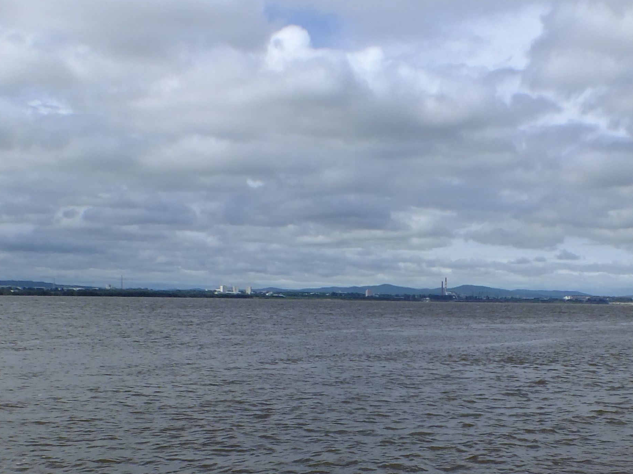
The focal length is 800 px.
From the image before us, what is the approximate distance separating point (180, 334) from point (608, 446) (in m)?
45.0

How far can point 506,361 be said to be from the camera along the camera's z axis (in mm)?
35683

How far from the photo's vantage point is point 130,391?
2457cm

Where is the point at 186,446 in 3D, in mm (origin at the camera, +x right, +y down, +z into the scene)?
(-2531, 4259, 15991)

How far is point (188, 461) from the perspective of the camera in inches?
576

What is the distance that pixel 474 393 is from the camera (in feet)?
78.3

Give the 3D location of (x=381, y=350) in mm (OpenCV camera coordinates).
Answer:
(3532, 6207, 42003)

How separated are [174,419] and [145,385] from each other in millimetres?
7251

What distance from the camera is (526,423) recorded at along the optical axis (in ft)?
59.1

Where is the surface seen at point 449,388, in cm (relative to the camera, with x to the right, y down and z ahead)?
(430, 499, 2509)

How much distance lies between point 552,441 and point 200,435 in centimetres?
744

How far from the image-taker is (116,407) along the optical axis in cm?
2122

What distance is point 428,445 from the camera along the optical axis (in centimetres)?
1559

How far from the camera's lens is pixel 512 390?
24.7 m

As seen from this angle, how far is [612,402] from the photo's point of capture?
21246 millimetres
